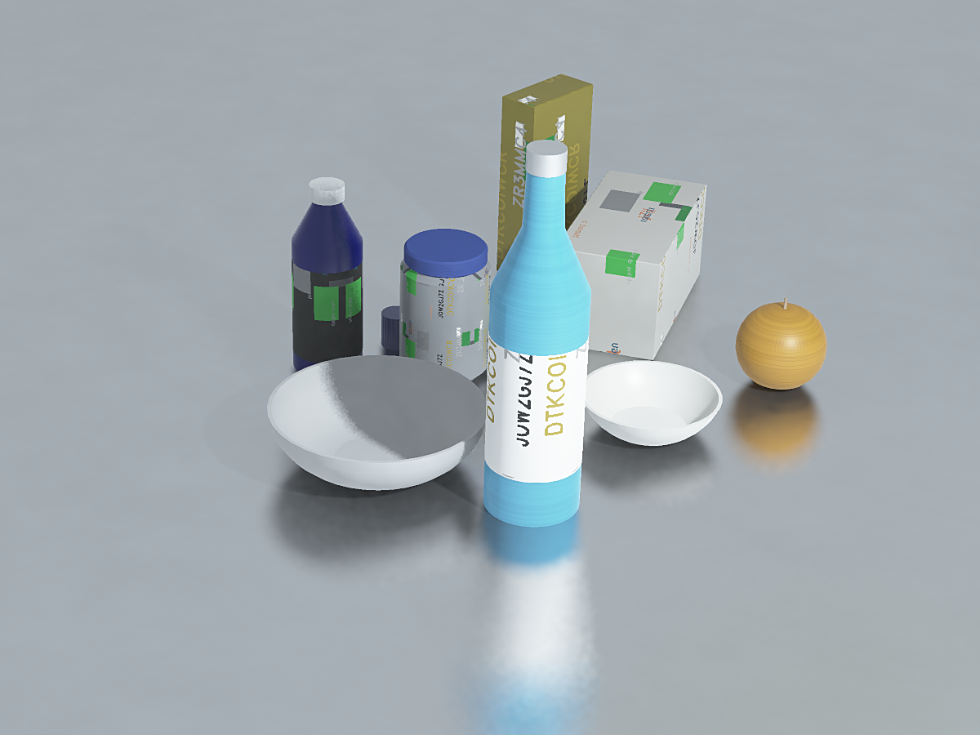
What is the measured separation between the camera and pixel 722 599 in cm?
163.6

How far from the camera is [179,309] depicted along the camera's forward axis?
2.03m

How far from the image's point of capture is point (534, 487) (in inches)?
66.90

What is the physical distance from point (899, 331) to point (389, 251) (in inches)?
19.45

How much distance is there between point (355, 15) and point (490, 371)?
116.9 cm

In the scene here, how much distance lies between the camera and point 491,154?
236.9 cm

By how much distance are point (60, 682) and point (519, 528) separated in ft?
1.25

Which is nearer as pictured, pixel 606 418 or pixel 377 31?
pixel 606 418

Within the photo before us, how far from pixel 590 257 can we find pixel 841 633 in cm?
47.3

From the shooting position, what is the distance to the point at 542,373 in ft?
5.42

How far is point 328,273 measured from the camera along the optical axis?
1.87 metres

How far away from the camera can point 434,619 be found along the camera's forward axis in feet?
5.26

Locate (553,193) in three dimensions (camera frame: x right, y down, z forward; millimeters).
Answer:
(46, -127, 1609)

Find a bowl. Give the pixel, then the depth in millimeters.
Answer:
(377,420), 1839 millimeters

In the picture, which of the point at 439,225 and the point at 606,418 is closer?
the point at 606,418

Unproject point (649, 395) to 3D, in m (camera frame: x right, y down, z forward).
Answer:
(0.136, 0.024, 1.887)

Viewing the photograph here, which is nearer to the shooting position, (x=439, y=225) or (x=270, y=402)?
(x=270, y=402)

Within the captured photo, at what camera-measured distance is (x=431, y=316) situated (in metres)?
1.88
